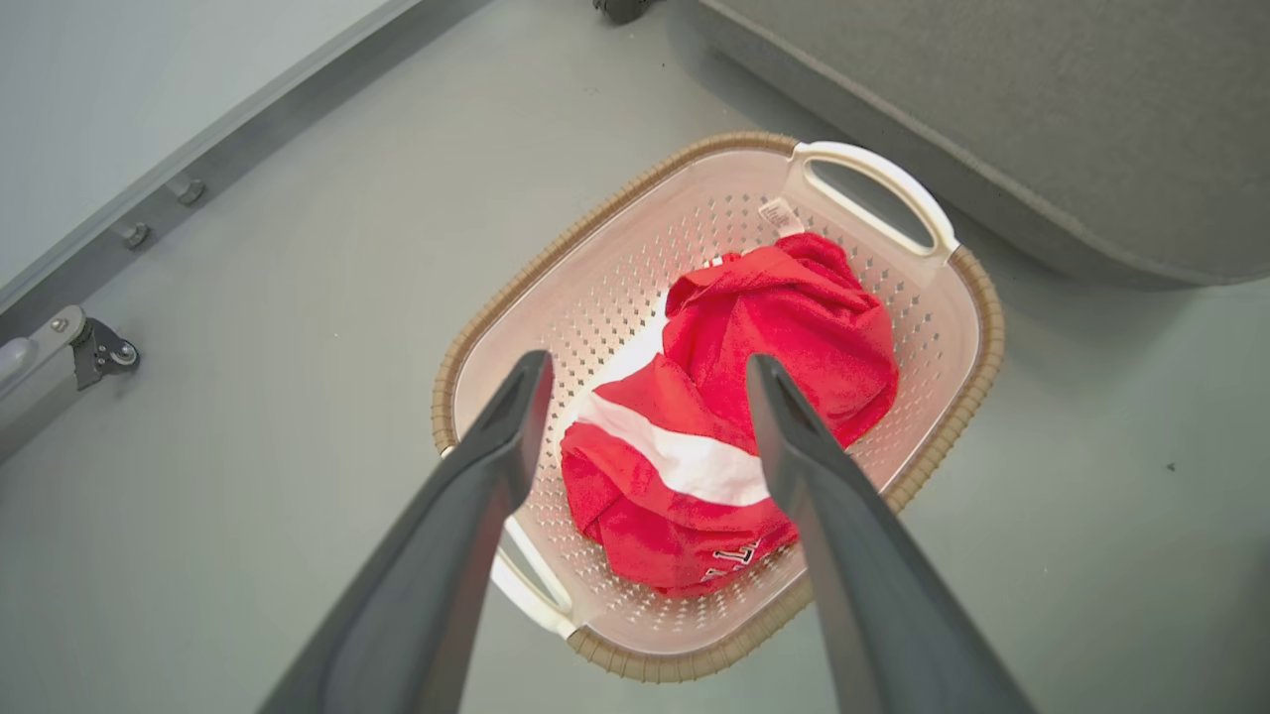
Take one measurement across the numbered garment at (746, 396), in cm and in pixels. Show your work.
Real span ≈ 25.8 cm
Edge pixels: (609, 562), (851, 270)
Span in pixels = √((851 − 609)² + (562 − 270)²) = 379 px
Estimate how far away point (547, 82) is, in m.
0.59
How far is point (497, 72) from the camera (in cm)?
60.9
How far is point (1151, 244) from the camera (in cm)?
27.1
